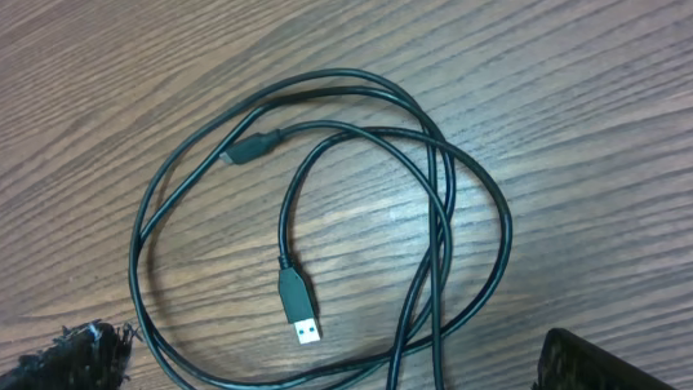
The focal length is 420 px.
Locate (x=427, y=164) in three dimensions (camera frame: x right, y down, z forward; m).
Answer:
(0.042, -0.016, 0.218)

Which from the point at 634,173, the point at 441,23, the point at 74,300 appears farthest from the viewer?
the point at 74,300

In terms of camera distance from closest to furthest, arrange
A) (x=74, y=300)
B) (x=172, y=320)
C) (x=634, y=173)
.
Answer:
(x=634, y=173) < (x=172, y=320) < (x=74, y=300)

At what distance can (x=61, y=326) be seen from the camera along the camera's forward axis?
0.267 meters

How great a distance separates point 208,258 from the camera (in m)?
0.245

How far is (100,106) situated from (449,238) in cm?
24.5

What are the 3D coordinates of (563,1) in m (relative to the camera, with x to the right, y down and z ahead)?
(0.108, -0.097, 0.210)

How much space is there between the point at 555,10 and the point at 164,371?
285mm

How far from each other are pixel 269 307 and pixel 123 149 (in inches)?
5.69

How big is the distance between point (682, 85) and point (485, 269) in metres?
0.121

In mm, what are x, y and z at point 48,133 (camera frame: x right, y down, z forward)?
(-211, -43, 290)

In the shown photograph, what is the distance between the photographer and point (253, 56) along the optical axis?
0.253 meters

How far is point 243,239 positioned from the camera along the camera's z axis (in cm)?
24.0

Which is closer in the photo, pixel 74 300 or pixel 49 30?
pixel 74 300

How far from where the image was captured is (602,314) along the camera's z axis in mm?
189

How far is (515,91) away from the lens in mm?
211

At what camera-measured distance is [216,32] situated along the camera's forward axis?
10.31 inches

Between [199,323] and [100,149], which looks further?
[100,149]

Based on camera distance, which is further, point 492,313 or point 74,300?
point 74,300

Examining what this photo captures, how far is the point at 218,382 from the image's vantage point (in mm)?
228

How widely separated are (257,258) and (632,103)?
204mm

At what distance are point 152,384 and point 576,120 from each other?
27.3 centimetres

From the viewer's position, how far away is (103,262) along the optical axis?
26.4 cm
